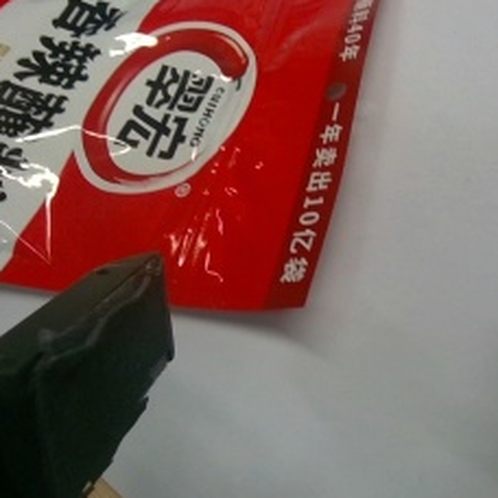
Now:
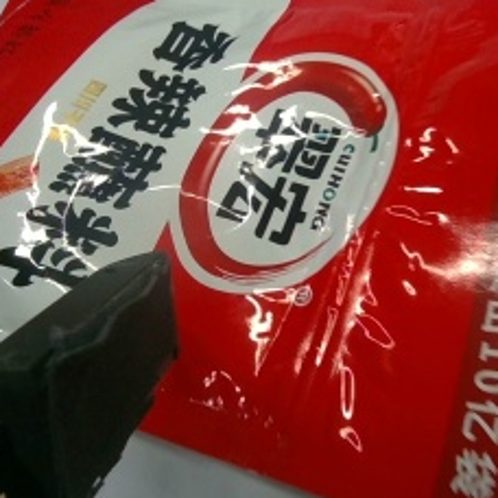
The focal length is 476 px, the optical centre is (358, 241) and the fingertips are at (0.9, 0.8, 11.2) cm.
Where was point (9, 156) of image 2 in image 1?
out of view
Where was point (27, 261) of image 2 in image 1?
out of view
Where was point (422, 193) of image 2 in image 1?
[271, 114]
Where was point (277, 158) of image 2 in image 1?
[163, 100]
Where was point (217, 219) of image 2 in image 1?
[114, 146]
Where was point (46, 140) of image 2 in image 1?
out of view
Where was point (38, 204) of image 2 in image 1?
out of view
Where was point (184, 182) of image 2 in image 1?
[85, 122]
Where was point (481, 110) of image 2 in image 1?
[315, 55]
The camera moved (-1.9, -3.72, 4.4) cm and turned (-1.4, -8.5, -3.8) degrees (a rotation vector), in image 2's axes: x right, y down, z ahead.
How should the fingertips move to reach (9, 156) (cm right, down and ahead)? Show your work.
In image 1: out of view, so can't triangulate
Depth ≈ 14.1 cm
Right of the camera ≈ -10.5 cm
Down from the camera ≈ -2.6 cm
Offset = (right, down, depth) - fingertips = (-10.5, -2.6, 14.1) - (0.9, 0.8, 11.2) = (-11.4, -3.4, 2.9) cm
Would the fingertips close on that exact spot? no
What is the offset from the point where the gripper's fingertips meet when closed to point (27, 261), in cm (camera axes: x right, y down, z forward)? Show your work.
In image 1: out of view, so can't triangulate
Depth ≈ 12.7 cm
Right of the camera = (x - centre x) × depth / focal length = (27 - 358) × 12.7 / 476 = -8.8 cm
Down from the camera = (y - centre y) × depth / focal length = (261 - 241) × 12.7 / 476 = 0.5 cm
Offset = (right, down, depth) - fingertips = (-8.8, 0.5, 12.7) - (0.9, 0.8, 11.2) = (-9.7, -0.3, 1.5) cm
Would the fingertips close on that exact spot? no
